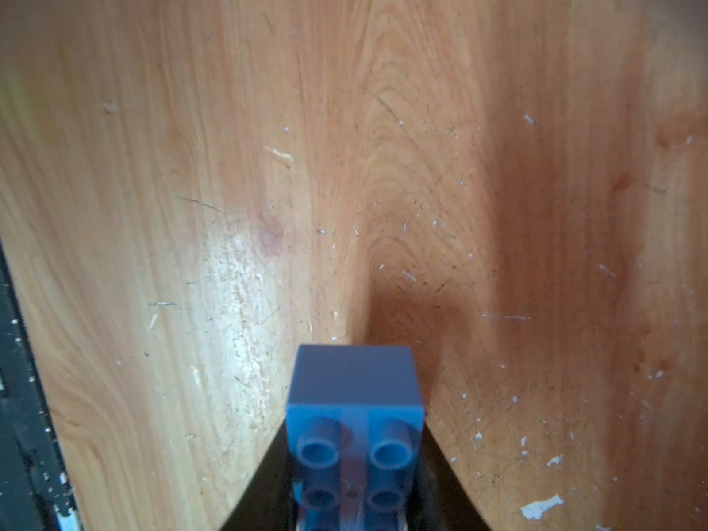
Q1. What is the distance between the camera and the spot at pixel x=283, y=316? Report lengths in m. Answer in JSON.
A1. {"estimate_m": 0.129}

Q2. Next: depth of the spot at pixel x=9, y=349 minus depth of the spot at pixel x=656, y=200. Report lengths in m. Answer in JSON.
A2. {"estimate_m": 0.021}

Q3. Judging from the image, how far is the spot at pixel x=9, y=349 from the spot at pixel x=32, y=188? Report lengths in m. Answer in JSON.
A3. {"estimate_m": 0.072}

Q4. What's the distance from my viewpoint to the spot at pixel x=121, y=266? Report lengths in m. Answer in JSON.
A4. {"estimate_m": 0.128}

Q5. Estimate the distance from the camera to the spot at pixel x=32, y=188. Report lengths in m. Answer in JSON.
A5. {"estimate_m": 0.122}

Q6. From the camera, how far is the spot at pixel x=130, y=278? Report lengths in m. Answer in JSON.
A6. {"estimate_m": 0.128}

